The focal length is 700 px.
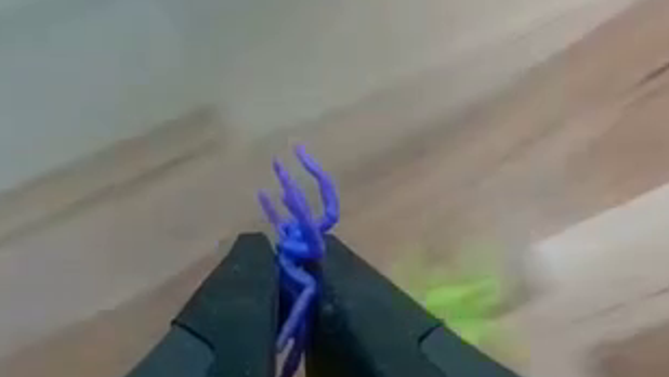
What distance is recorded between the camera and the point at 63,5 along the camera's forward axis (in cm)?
15.0

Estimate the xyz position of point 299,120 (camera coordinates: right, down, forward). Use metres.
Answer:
(-0.008, -0.015, 0.154)

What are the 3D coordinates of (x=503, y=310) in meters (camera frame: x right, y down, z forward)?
(0.034, 0.025, 0.154)

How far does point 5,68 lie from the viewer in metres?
0.147

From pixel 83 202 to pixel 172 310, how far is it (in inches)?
1.18

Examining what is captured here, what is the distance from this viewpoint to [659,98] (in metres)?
0.165

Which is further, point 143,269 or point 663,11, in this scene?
point 663,11

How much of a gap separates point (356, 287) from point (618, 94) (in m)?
0.102

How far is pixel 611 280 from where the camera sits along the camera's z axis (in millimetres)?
158

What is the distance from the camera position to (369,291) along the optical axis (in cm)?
8.7

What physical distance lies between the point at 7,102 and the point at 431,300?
101mm

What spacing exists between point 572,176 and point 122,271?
0.098 m

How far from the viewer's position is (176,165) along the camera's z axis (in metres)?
0.149

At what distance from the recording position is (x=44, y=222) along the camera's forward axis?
143 mm

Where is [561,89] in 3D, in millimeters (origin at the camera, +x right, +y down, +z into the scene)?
(49, -22, 162)

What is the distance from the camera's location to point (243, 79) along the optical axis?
6.04 inches

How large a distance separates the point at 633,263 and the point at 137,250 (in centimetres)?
10.4

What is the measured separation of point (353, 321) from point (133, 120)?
89 mm

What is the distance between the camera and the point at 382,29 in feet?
0.522
